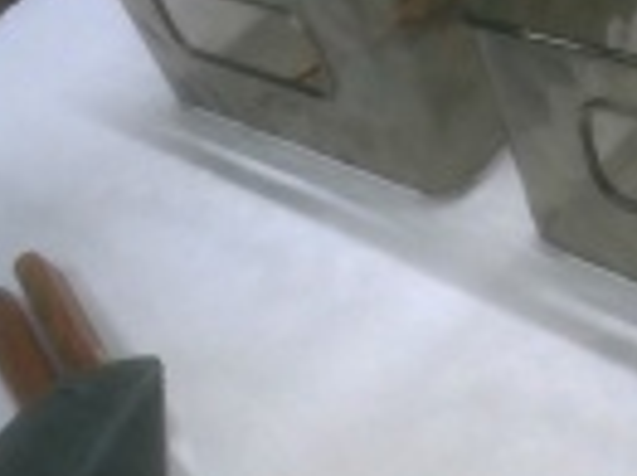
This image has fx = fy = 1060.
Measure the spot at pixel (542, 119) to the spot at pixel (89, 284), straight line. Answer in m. Estimated: 0.171 metres.
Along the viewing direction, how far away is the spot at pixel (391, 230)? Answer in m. 0.323 metres from the camera.
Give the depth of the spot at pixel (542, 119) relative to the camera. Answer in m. It's 0.255 metres away.
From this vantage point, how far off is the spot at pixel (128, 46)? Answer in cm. Somewhere near 46.5 centimetres.
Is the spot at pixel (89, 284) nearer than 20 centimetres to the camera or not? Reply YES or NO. NO
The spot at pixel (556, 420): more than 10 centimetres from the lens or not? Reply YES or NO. YES
